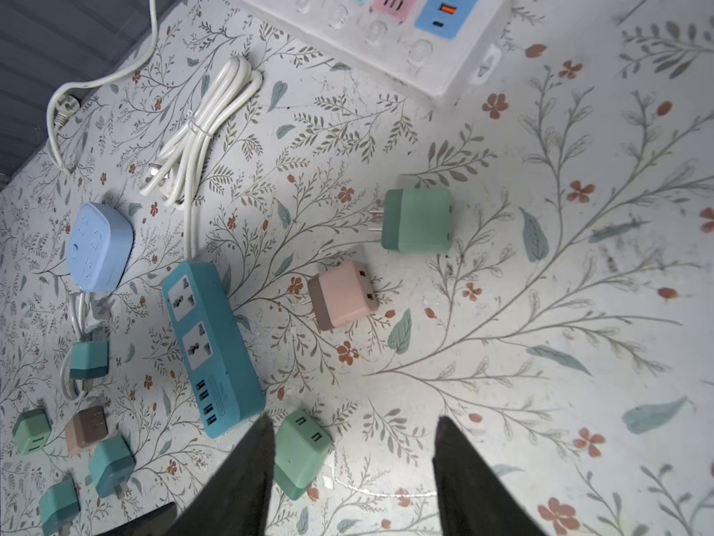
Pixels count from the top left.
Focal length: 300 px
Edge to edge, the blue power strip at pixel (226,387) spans 0.058 metres.
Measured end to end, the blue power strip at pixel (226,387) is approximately 0.154 metres.
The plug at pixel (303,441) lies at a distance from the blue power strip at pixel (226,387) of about 0.086 metres.
